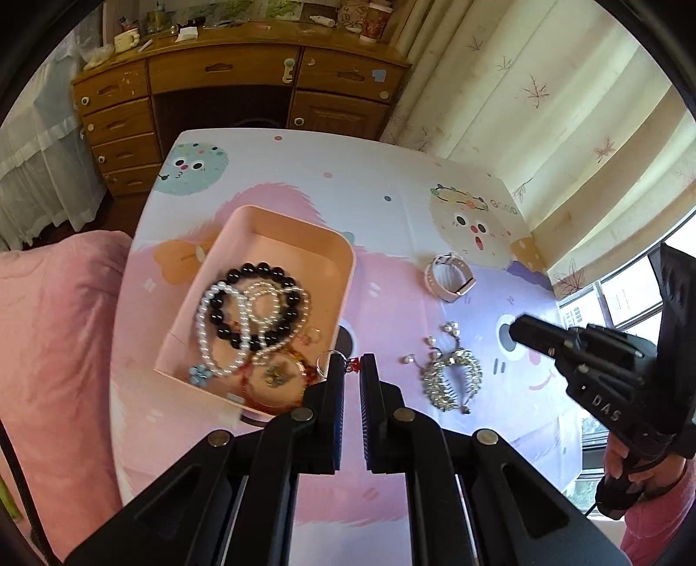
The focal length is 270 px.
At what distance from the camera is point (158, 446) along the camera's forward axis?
17.2cm

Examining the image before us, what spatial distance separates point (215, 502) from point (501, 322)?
0.379 metres

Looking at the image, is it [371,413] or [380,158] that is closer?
[371,413]

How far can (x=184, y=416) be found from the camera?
19.2cm

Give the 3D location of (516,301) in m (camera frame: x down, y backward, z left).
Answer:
(0.009, -0.356, -0.263)

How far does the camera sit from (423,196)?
0.387m

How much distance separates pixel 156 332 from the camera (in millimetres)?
213

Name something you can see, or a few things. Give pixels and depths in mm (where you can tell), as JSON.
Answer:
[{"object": "black bead bracelet", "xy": [261, 301]}, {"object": "round pendant", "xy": [275, 375], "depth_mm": 229}, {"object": "comb", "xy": [453, 377], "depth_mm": 277}, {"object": "small ring", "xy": [327, 362]}, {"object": "pink tray", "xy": [198, 279], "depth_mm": 203}, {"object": "pink watch", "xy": [450, 279], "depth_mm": 333}]

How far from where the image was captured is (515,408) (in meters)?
0.282

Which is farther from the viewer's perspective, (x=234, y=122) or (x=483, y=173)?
(x=234, y=122)

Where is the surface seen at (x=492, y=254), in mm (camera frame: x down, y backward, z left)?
(-65, -381, -234)

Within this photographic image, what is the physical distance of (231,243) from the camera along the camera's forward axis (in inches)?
9.84

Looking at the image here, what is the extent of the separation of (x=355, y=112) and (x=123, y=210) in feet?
3.522

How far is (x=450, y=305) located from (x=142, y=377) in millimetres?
351

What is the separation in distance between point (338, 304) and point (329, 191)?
0.565 feet

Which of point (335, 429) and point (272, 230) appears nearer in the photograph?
point (335, 429)

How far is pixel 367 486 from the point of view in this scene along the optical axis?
0.208 m

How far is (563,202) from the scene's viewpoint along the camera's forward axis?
1.153 feet
